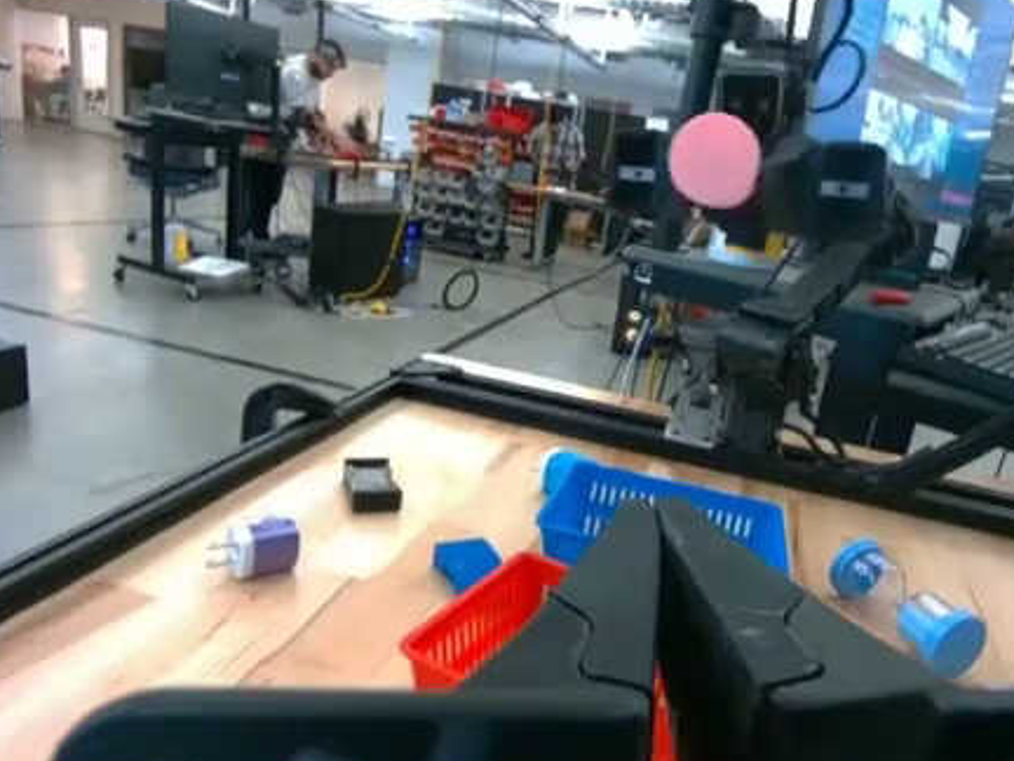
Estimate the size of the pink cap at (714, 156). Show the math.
Physical size: about 6.2 cm
Edge pixels: (714, 113), (714, 207)
Apparent size = 207 - 113 = 94 px
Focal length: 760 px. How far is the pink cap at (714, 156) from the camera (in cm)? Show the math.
Depth = focal length * physical size / apparent size = 760 * 6.2 / 94 = 50.1 cm
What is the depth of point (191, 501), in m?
0.51
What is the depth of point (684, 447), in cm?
74.6
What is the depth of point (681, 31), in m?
4.68
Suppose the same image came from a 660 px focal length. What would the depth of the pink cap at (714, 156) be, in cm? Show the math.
Depth = focal length * physical size / apparent size = 660 * 6.2 / 94 = 43.5 cm
